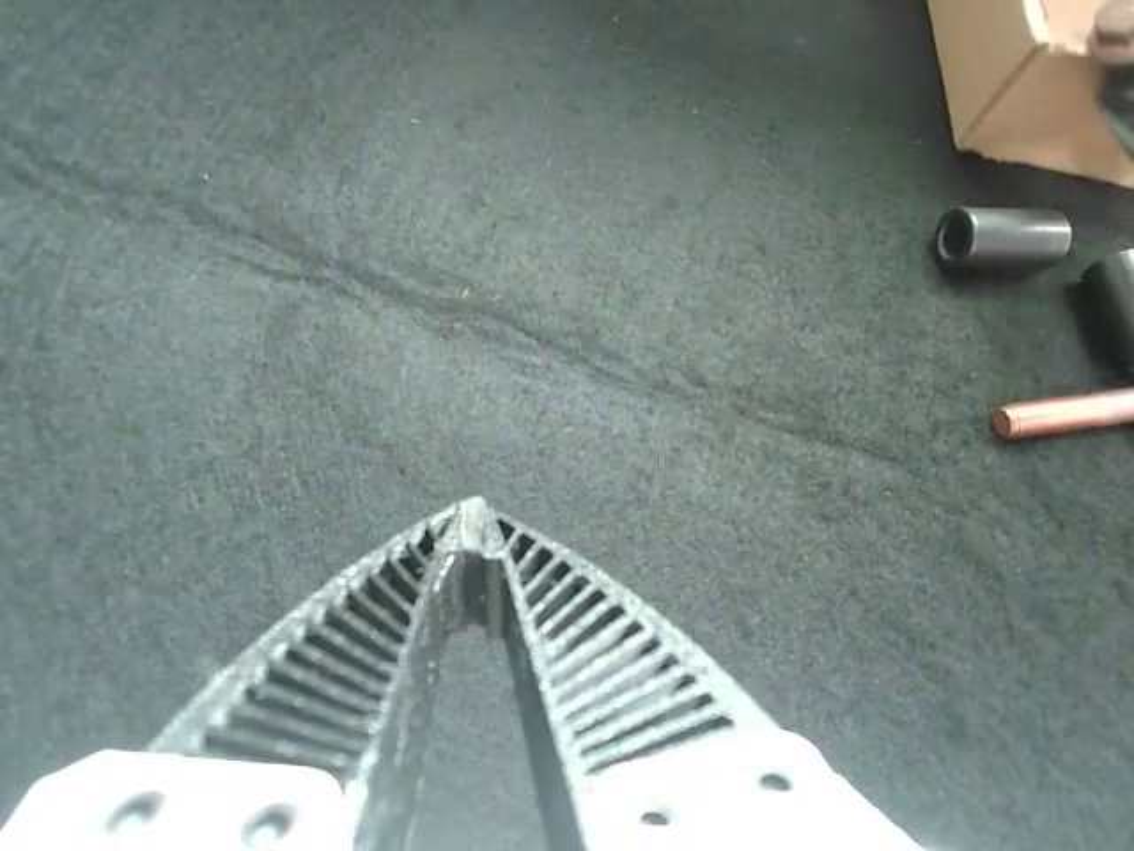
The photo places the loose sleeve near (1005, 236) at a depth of 9 in.
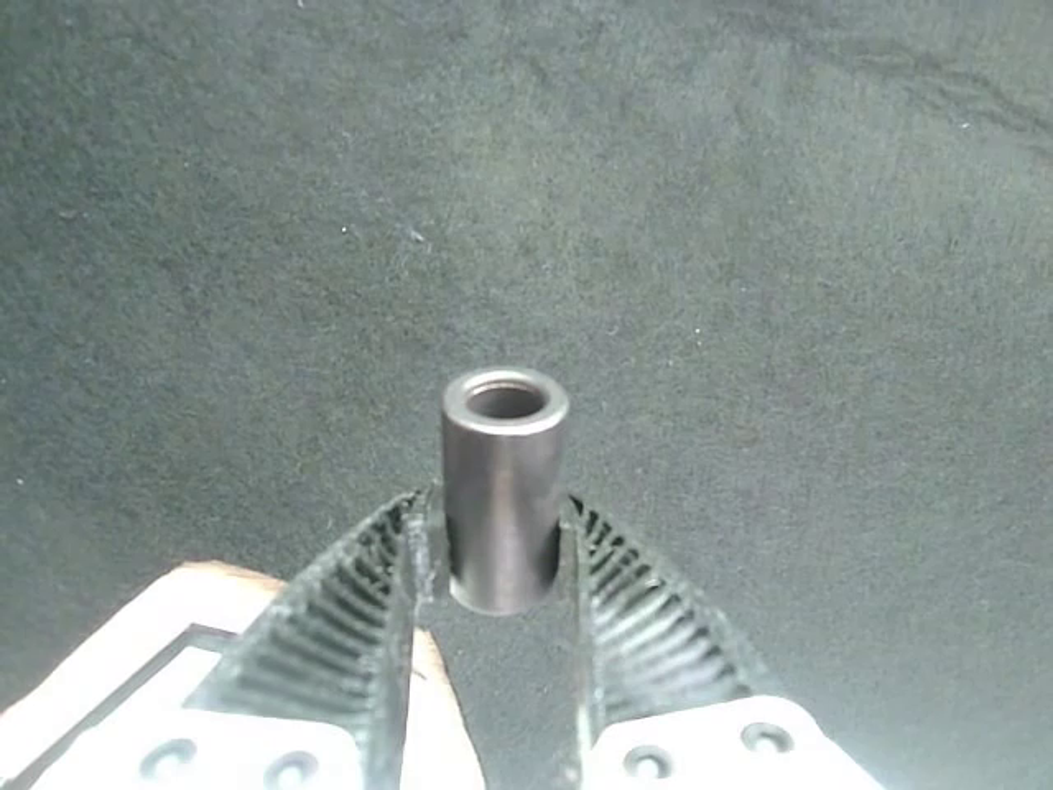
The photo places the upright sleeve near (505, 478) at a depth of 4 in.
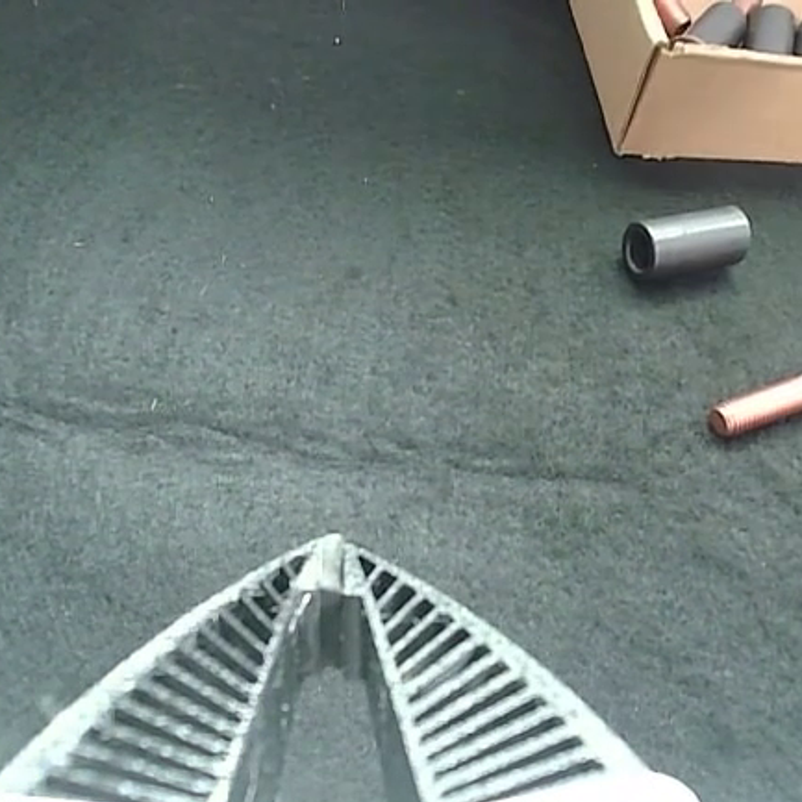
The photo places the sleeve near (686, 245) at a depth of 9 in.
